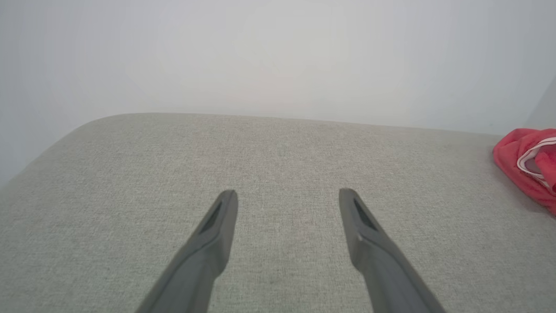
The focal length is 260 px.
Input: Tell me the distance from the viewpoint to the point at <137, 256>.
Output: About 7.6 inches from the camera.
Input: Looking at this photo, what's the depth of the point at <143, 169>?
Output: Roughly 10.8 inches from the viewpoint.
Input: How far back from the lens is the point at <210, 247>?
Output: The depth is 3.1 inches.
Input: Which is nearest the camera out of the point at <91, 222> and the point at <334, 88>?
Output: The point at <91, 222> is closer.
